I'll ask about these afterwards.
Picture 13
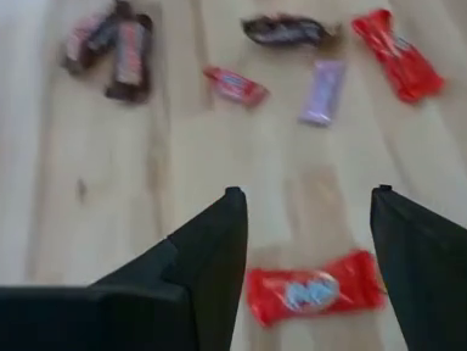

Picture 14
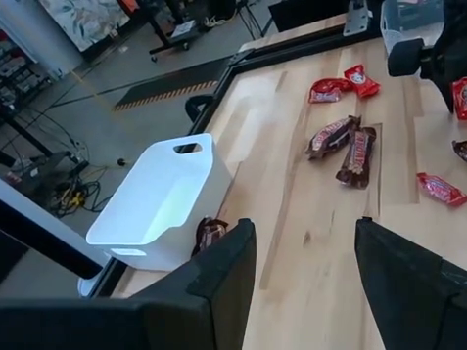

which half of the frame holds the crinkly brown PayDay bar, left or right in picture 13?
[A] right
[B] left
[B] left
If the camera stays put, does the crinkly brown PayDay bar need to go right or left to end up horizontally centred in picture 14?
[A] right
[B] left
[B] left
